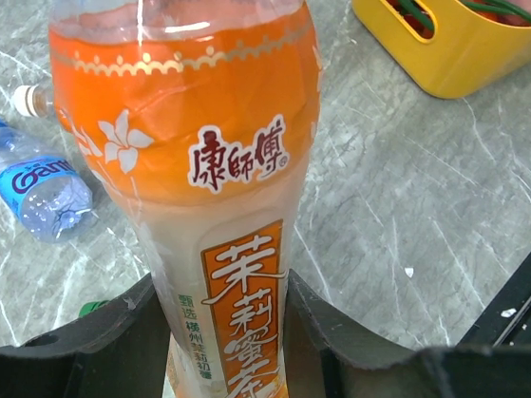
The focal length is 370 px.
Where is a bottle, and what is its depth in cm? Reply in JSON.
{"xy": [40, 185], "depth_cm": 30.7}
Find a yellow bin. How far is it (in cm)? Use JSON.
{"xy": [470, 51], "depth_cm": 31.7}
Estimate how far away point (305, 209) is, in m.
0.37
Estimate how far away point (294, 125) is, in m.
0.07
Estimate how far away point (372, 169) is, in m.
0.38
